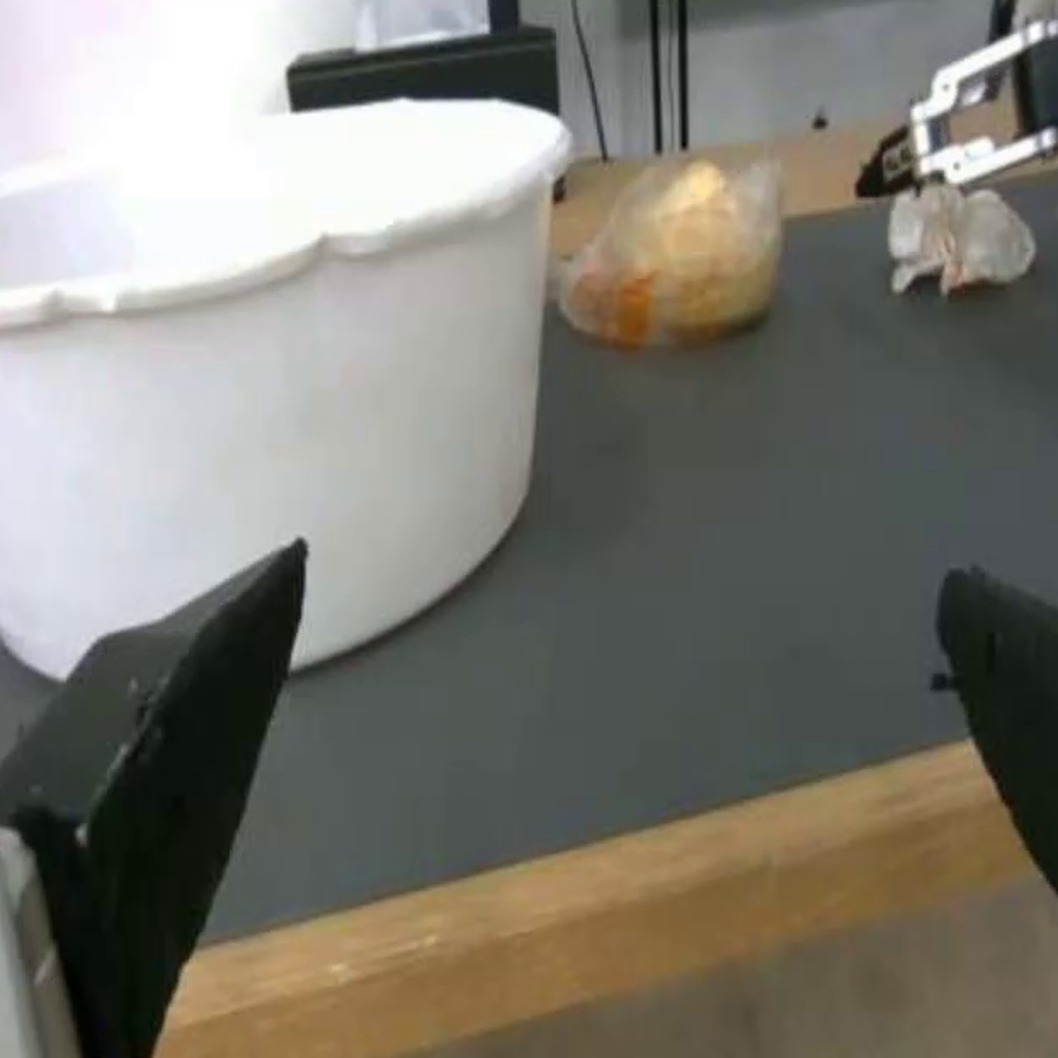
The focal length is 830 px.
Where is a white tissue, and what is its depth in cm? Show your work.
Pixel: (961, 237)
Edge pixels: (888, 239), (1033, 239)
Size in pixels = 1033 - 888 = 145 px
True size ≈ 6.9 cm
Depth = focal length * true size / size in pixels = 830 * 6.9 / 145 = 39.5 cm
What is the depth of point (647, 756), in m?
0.20
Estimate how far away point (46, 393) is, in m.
0.18
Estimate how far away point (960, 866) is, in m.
0.19
